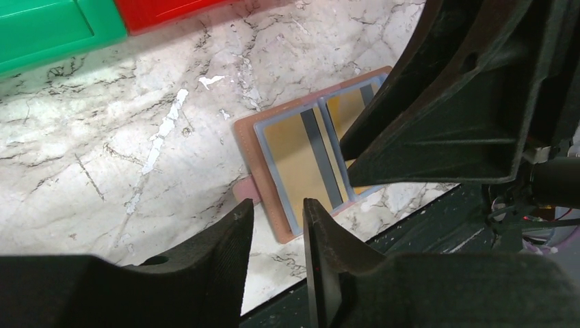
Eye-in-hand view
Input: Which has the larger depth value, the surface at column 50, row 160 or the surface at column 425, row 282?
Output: The surface at column 50, row 160 is farther.
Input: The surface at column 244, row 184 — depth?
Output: Estimated at 22.5 cm.
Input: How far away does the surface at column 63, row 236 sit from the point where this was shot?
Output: About 17.8 cm from the camera.
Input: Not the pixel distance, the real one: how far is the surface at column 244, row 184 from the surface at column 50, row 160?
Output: ~12.0 cm
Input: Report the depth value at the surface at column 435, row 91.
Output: Looks like 13.5 cm.
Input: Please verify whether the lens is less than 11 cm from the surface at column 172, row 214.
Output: Nope
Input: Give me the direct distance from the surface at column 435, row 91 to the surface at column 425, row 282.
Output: 12.5 cm
